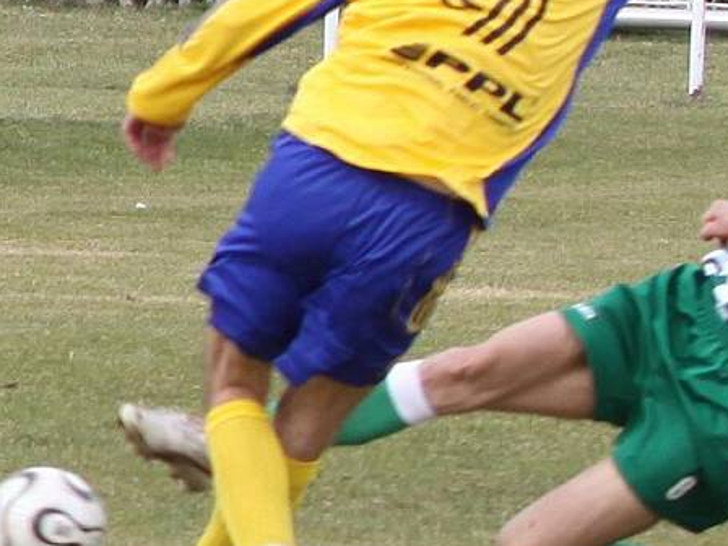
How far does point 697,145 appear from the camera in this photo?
31.8 metres

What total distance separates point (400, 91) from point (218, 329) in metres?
0.58

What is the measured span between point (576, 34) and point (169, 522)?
303cm

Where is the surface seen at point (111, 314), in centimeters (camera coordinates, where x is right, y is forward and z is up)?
(-85, 1990, -14)

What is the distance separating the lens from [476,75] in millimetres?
10402

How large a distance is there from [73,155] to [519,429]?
1351 centimetres

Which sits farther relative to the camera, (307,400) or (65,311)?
(65,311)

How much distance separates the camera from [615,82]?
38.0 meters

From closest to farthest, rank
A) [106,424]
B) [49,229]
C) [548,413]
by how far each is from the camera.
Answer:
[548,413] < [106,424] < [49,229]

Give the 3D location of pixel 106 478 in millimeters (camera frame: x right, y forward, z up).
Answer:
(-625, 14366, -499)

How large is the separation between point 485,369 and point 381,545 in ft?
3.60

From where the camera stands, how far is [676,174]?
2959cm

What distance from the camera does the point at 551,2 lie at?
1053cm

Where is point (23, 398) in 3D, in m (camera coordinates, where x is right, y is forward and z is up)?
(-0.95, 16.53, -0.35)

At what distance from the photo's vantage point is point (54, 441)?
50.2 feet

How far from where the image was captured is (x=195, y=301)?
20636 millimetres

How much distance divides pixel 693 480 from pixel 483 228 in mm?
1247

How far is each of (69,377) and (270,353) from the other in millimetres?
6643

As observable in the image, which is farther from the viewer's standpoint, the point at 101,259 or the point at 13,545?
the point at 101,259

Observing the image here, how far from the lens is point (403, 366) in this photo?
40.5 feet

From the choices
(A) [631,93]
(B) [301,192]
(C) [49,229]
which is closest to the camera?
(B) [301,192]

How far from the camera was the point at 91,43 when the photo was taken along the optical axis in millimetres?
41420
